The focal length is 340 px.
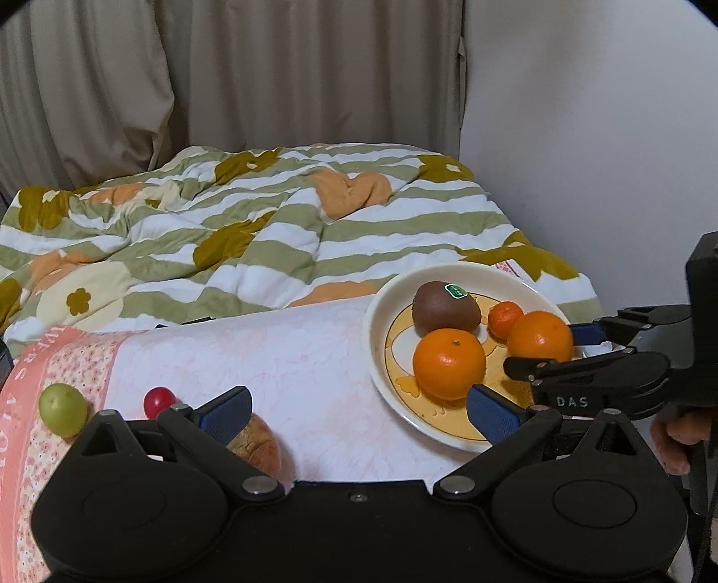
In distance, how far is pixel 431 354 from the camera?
0.791 feet

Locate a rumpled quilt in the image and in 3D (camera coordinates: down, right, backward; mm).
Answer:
[269, 224], at (-192, -194, -688)

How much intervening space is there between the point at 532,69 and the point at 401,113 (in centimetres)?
65.1

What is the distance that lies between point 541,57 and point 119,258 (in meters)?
1.20

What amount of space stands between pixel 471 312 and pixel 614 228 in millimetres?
609

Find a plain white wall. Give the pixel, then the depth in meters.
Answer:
[583, 134], 0.593 meters

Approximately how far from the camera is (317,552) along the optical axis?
1.74 inches

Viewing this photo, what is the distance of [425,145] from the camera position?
1.32 meters

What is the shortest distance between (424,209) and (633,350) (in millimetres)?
699

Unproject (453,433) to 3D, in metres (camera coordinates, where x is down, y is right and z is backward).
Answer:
(0.090, 0.071, -0.234)

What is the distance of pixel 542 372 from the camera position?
189 mm

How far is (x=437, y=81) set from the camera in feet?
3.53

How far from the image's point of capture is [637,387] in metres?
0.12

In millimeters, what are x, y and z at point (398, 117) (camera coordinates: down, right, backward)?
(-822, 165, -1232)

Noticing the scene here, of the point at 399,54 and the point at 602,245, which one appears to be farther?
the point at 399,54

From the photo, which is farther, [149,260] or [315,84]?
[315,84]

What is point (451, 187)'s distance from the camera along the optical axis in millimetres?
877

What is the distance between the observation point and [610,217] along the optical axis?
1.948 ft
